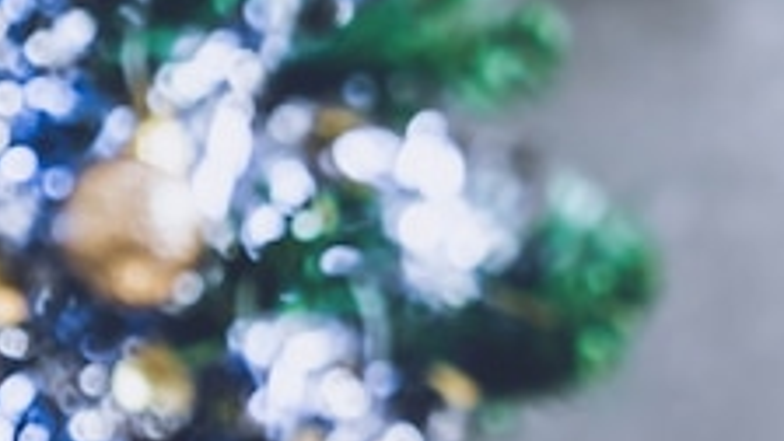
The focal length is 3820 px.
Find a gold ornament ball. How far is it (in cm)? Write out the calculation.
Pixel: (131, 232)
Edges: (99, 159), (166, 302)
Size in the image = √((166 - 99)² + (302 - 159)²) = 158 px
Actual size ≈ 3.0 cm
Depth = focal length × actual size / size in the image = 3820 × 3.0 / 158 = 72.5 cm
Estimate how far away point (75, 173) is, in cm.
74.2
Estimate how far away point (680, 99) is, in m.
0.946
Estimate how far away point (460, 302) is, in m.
0.808
